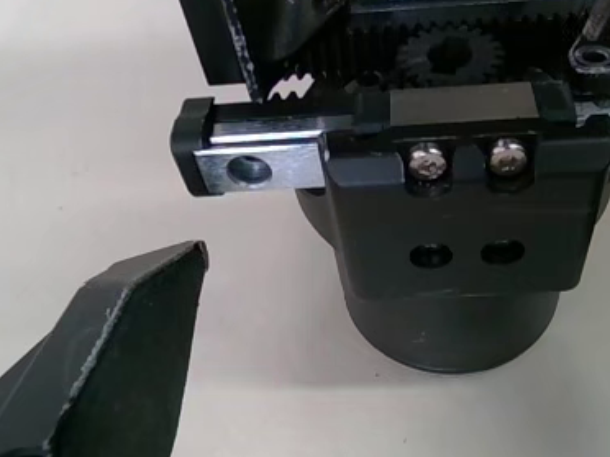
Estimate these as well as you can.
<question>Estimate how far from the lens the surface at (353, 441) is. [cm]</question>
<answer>About 12.5 cm from the camera.</answer>
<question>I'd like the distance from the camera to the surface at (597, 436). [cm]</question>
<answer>I'd estimate 11.4 cm.</answer>
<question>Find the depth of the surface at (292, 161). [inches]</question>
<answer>3.6 in, roughly.</answer>
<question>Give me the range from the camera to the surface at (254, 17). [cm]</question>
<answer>It's roughly 8.9 cm from the lens.</answer>
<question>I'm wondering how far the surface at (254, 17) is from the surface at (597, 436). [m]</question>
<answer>Best guess: 0.094 m.</answer>
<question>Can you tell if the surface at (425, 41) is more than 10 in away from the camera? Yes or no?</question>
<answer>no</answer>
